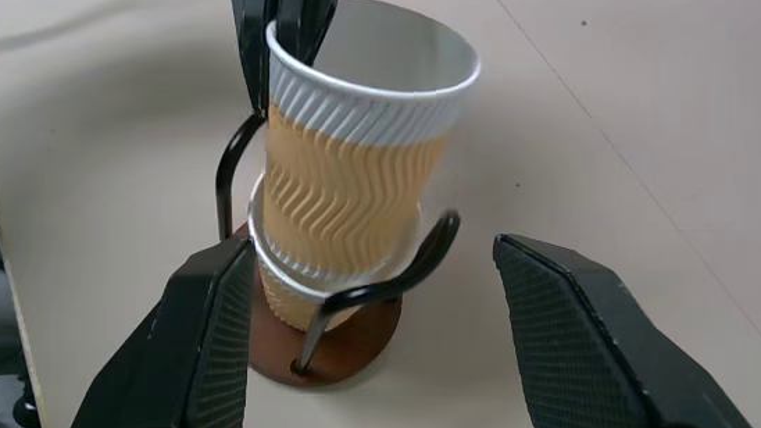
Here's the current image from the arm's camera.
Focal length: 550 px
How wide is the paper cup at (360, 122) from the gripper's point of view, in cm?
About 5.5 cm.

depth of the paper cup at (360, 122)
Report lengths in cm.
15.1 cm or so.

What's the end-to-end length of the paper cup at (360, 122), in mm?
I'd put the paper cup at (360, 122) at 100 mm.

